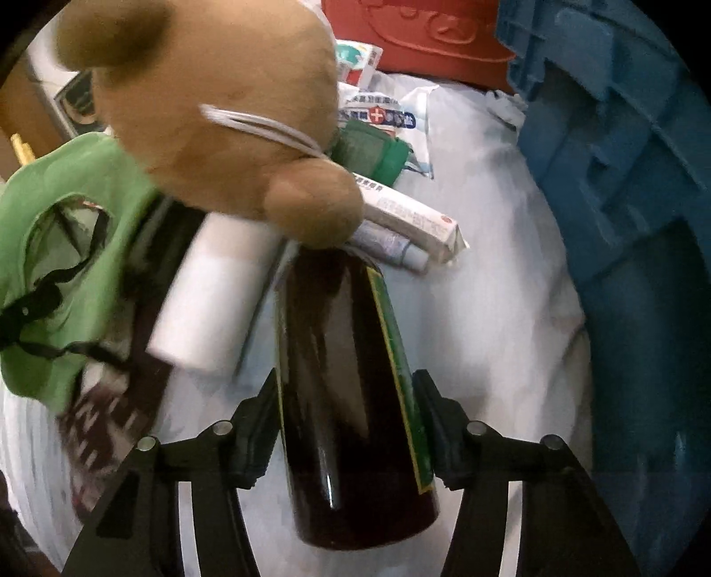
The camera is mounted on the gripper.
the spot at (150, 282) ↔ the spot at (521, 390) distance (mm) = 197
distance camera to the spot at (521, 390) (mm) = 121
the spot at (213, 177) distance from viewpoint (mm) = 73
